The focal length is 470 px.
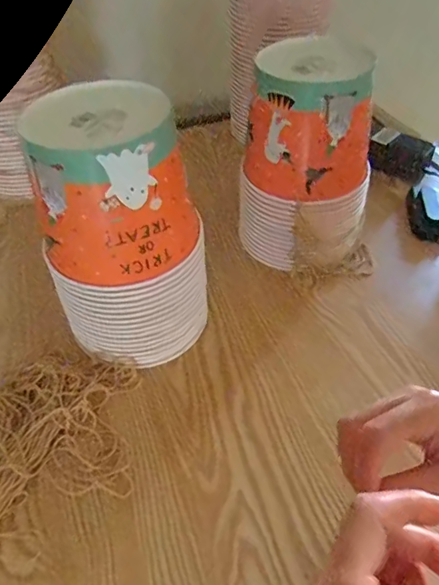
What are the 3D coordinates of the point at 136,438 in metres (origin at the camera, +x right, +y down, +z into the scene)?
(-0.082, 0.144, 0.465)

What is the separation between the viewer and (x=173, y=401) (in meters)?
0.496

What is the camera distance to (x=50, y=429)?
1.528 feet

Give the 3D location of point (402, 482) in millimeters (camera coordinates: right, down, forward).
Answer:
(113, 117, 289)

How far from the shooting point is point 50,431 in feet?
1.525

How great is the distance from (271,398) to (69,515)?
0.221 meters

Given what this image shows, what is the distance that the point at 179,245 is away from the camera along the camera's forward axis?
452mm

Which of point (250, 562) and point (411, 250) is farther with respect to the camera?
point (411, 250)

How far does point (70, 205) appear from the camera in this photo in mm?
387

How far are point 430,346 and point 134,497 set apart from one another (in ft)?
1.195

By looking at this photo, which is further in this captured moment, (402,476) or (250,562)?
(250,562)

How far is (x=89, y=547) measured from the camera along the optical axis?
40.0 centimetres

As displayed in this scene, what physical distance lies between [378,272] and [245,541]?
0.384 m

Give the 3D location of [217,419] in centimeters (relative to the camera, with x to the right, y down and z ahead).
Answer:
(-0.2, 13.0, 48.0)

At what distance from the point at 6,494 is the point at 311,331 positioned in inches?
14.07

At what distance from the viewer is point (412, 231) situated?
0.680 meters

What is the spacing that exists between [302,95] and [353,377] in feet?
0.993

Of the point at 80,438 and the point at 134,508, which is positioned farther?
the point at 80,438

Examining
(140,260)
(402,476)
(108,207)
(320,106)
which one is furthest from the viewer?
(320,106)

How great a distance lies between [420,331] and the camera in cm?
56.2

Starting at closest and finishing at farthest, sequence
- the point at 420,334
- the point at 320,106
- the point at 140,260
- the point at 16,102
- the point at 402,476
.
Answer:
1. the point at 402,476
2. the point at 140,260
3. the point at 320,106
4. the point at 420,334
5. the point at 16,102

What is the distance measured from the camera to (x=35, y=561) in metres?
0.393

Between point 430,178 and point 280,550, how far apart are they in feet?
1.924
